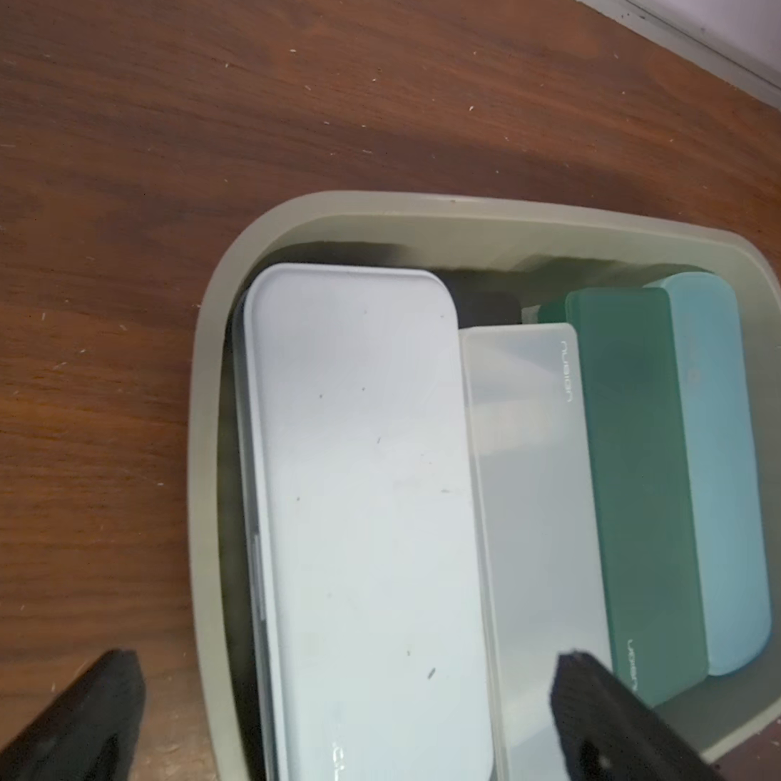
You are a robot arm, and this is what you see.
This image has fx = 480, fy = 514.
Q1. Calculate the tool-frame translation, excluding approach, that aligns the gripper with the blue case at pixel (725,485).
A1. right: 227 mm; down: 96 mm

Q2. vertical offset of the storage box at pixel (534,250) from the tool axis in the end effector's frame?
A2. up: 29 mm

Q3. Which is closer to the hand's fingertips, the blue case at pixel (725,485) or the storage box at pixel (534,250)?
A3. the storage box

